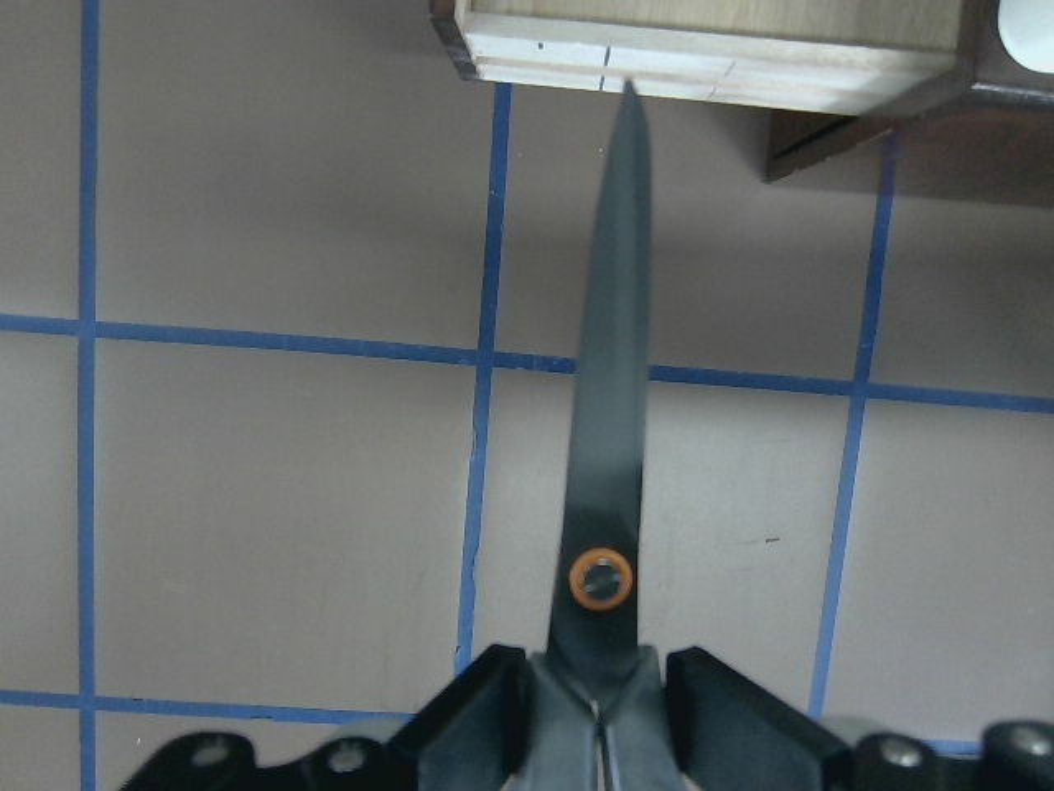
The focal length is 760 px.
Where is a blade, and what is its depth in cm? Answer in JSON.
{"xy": [595, 643], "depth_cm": 13.5}
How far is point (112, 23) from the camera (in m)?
0.43
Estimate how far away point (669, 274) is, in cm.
47.1
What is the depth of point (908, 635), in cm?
51.2
